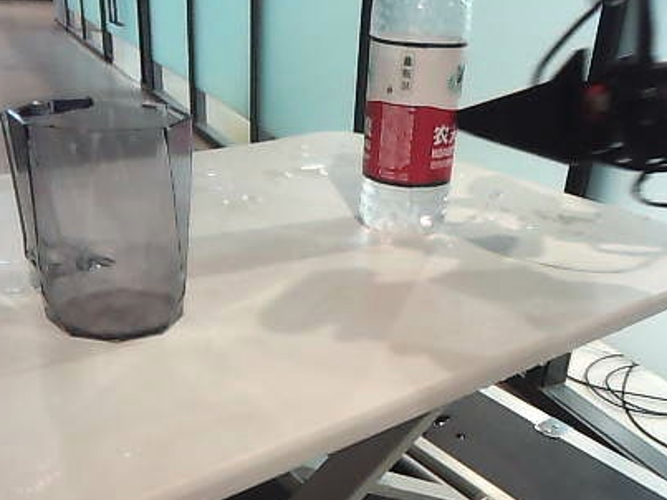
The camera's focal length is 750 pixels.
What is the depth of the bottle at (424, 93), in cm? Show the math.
True size ≈ 6.2 cm
Opposite edges: (368, 90), (459, 96)
Size in pixels = sqrt((459 - 368)^2 + (96 - 90)^2) = 91 px
Distance from the camera = focal length * true size / size in pixels = 750 * 6.2 / 91 = 51.1 cm
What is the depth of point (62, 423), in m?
0.309
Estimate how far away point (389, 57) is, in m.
0.494
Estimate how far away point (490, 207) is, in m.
0.622
